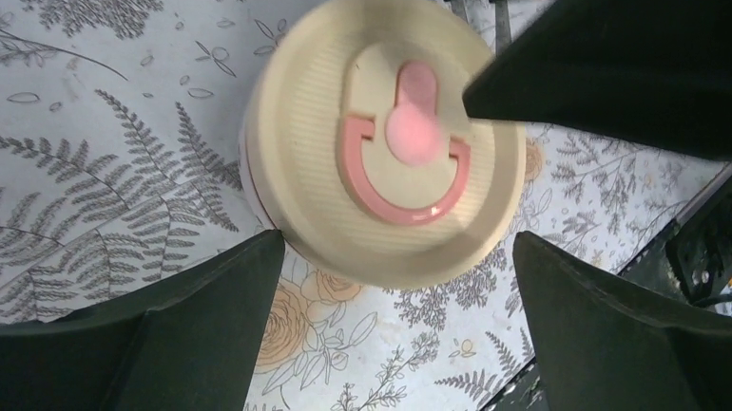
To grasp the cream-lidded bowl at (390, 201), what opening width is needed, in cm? 11.2 cm
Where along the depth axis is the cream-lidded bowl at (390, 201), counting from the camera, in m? 0.150 m
